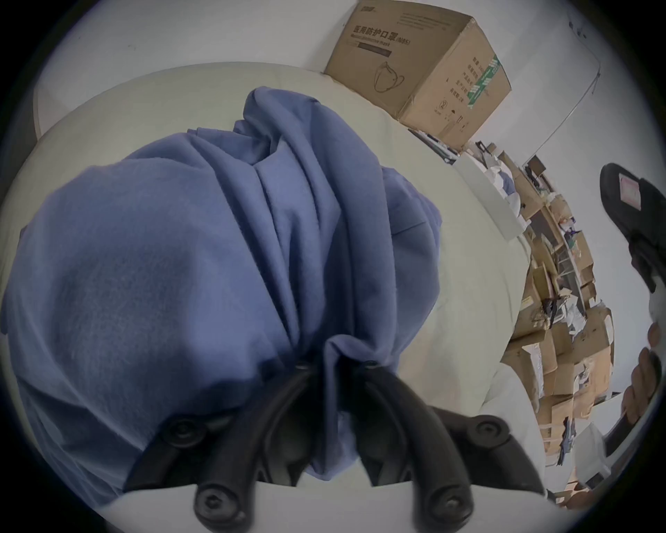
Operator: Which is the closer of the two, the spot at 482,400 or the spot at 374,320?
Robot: the spot at 374,320
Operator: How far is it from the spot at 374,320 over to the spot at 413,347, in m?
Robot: roughly 0.068 meters
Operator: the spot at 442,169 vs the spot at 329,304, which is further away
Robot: the spot at 442,169
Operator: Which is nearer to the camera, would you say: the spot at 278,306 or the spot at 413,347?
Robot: the spot at 278,306
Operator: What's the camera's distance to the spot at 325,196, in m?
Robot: roughly 0.119 meters
